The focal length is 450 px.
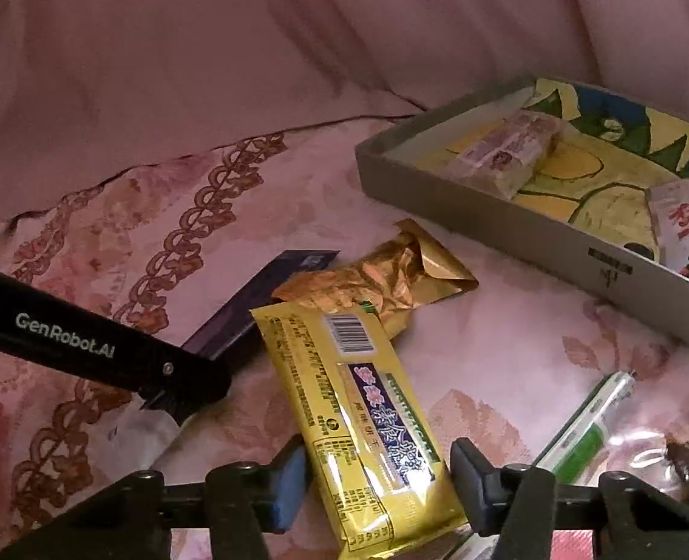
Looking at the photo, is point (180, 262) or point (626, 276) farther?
point (180, 262)

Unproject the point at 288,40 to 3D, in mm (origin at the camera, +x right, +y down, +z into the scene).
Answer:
(-70, -282, 477)

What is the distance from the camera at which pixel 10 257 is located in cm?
36.4

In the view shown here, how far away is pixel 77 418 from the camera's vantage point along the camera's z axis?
0.22 meters

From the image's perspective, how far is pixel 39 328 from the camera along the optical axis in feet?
0.35

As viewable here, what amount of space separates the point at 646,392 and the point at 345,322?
141 mm

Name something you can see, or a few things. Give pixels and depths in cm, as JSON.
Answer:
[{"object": "pink wrapped snack", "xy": [505, 148], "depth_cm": 28.2}, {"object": "yellow snack packet", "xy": [371, 424], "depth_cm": 13.3}, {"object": "crumpled gold wrapper", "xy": [396, 279], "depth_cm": 23.1}, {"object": "grey tray", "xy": [558, 248], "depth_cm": 21.3}, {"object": "green-and-white stick pack", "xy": [589, 424], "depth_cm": 16.6}]

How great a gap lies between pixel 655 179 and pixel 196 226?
1.173 feet

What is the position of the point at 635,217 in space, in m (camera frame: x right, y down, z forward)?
(0.190, -0.047, 0.255)

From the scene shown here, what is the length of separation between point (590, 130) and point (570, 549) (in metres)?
0.36

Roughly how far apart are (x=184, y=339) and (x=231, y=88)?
34.0 centimetres

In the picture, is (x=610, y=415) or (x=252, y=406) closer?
(x=610, y=415)

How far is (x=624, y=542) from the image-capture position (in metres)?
0.05

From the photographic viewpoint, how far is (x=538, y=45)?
0.40 m

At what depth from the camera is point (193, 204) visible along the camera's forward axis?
354mm

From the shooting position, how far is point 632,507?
0.222ft

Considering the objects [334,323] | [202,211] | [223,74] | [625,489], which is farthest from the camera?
[223,74]

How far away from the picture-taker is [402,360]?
211mm
